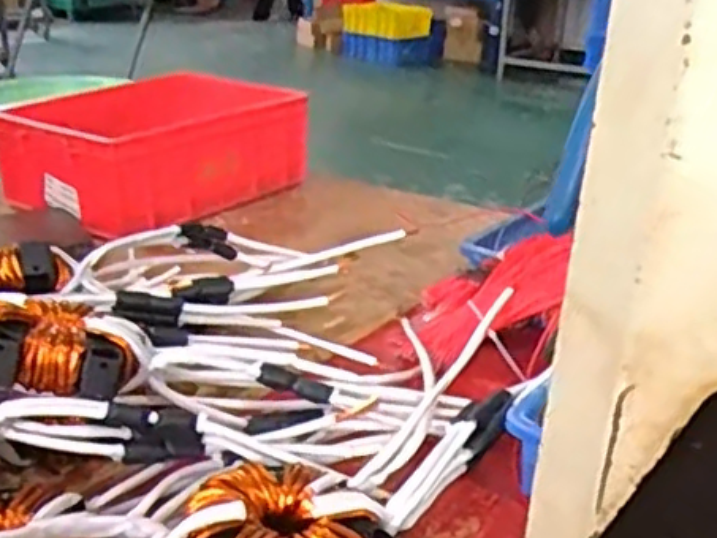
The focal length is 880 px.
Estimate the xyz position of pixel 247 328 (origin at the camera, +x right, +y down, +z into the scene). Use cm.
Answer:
(-11.1, 6.0, 87.2)

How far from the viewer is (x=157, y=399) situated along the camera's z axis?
69.6 centimetres

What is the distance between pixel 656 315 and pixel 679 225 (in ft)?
0.061

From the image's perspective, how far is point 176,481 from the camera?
624 millimetres

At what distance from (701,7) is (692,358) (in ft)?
0.208

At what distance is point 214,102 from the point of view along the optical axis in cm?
146.5

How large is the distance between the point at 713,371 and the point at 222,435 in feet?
1.728

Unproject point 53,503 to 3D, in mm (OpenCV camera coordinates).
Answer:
(-206, 158, 575)

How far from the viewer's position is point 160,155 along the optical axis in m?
1.167

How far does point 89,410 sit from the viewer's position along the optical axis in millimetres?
628

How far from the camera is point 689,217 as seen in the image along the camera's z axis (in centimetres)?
16.5

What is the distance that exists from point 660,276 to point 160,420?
51.0 cm

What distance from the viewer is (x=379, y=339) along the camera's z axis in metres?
0.936

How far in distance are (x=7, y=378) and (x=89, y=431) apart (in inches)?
2.80

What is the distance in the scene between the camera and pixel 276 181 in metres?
1.335

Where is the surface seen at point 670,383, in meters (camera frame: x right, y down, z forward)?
(0.061, 0.023, 0.175)

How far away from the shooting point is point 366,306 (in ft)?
3.263
